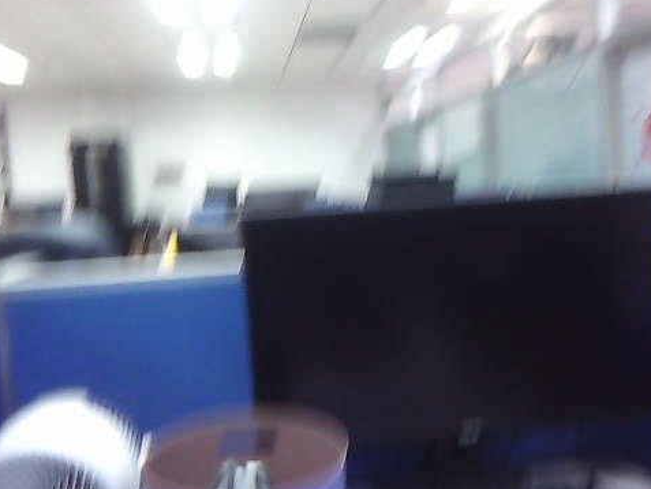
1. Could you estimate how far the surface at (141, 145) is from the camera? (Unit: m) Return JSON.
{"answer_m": 5.49}
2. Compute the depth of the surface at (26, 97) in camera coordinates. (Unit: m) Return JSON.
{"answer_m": 5.36}
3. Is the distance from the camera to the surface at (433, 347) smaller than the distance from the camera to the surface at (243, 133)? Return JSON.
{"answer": true}
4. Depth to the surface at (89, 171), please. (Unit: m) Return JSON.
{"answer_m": 5.10}
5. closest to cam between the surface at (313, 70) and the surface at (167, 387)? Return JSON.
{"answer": "surface at (167, 387)"}
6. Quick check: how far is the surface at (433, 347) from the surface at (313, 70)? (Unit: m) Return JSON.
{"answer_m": 5.11}
